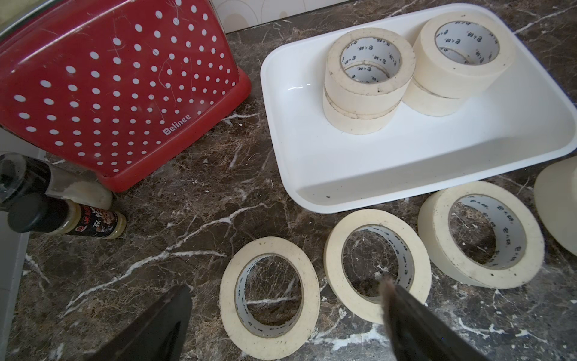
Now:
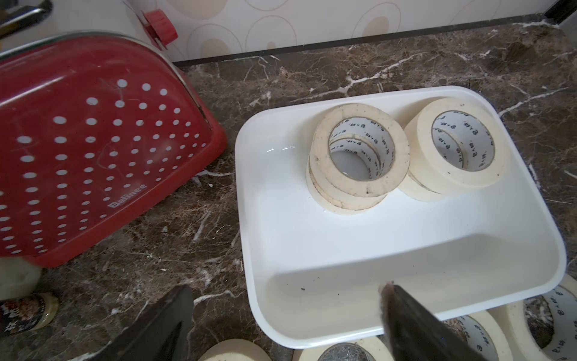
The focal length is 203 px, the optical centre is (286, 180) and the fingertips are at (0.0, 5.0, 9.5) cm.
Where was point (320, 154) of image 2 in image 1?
[333, 69]
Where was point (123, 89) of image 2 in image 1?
[178, 7]
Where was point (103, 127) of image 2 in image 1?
[164, 41]
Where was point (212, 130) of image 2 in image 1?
[240, 73]
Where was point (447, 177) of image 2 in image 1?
[453, 72]
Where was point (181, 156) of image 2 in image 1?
[217, 91]
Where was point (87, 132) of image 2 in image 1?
[154, 44]
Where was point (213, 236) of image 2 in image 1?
[246, 163]
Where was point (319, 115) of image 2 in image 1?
[331, 44]
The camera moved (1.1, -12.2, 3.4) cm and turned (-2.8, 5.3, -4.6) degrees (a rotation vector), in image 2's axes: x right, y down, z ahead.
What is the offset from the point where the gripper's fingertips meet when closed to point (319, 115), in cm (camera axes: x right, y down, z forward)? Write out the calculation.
Match in image 1: (331, 44)
Lens distortion: small, but non-square pixels can throw off triangulation
Estimated depth ≈ 27.9 cm
Right of the camera ≈ 4.6 cm
Down from the camera ≈ -8.4 cm
From the fingertips = (right, down, depth) - fingertips = (4.6, -8.4, 27.9) - (0.0, 5.0, 9.5) = (4.6, -13.4, 18.4) cm
Between the fingers? no
